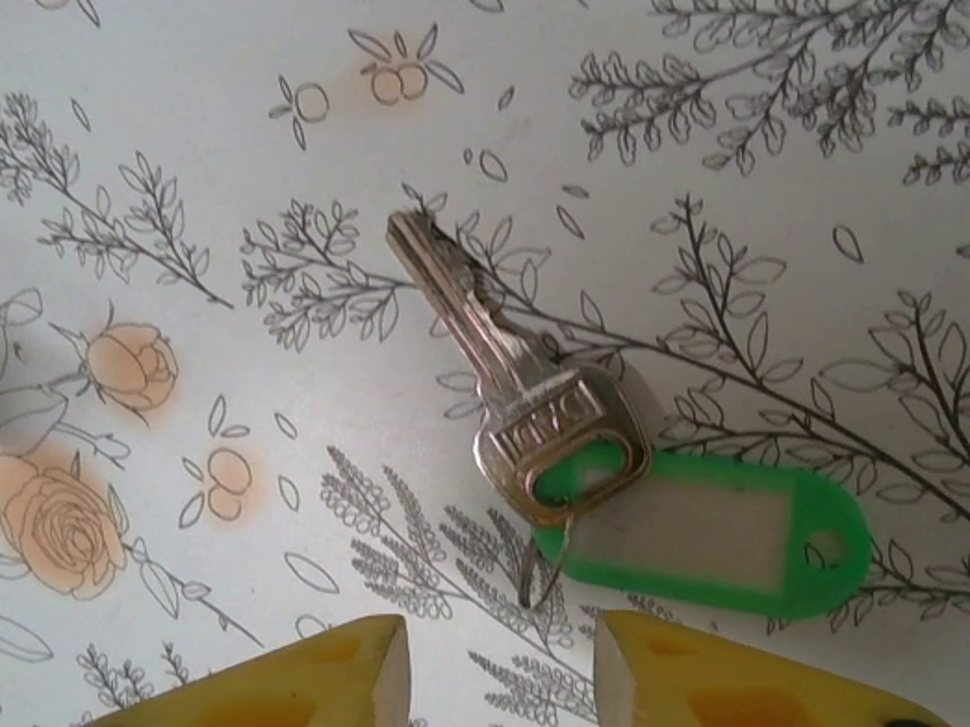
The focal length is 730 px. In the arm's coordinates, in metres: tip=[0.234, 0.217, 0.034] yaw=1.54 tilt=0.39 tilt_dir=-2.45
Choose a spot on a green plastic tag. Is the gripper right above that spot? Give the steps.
Green plastic tag: pixel (711, 540)
Going straight down, the gripper lands at: (539, 570)
Gap right in the picture ~ 0.027 m
Gap up in the picture ~ 0.008 m
Picture right, in the arm's axes = (cos(yaw), sin(yaw)) = (cos(1.54), sin(1.54)) = (0.031, 1.000)
Picture up, in the arm's axes = (-sin(yaw), cos(yaw)) = (-1.000, 0.031)
Move = gap right * picture right + gap up * picture up = 0.027 * (0.031, 1.000) + 0.008 * (-1.000, 0.031) = (-0.007, 0.027) m
New position = tip + move = (0.234, 0.217) + (-0.007, 0.027) = (0.227, 0.244) m
Length of the move = sqrt((-0.007)**2 + 0.027**2) = 0.028 m
Lined up (within 0.02 m)? 0.028 >= 0.02, so no
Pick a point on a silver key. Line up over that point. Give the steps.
Silver key: pixel (516, 392)
Going straight down, the gripper lands at: (539, 570)
Gap right in the picture ~ -0.003 m
Gap up in the picture ~ 0.029 m
Picture right, in the arm's axes = (cos(yaw), sin(yaw)) = (cos(1.54), sin(1.54)) = (0.031, 1.000)
Picture up, in the arm's axes = (-sin(yaw), cos(yaw)) = (-1.000, 0.031)
Move = gap right * picture right + gap up * picture up = -0.003 * (0.031, 1.000) + 0.029 * (-1.000, 0.031) = (-0.029, -0.002) m
New position = tip + move = (0.234, 0.217) + (-0.029, -0.002) = (0.205, 0.215) m
Length of the move = sqrt((-0.029)**2 + (-0.002)**2) = 0.029 m
Lined up before moving (within 0.02 m)? 0.029 >= 0.02, so no
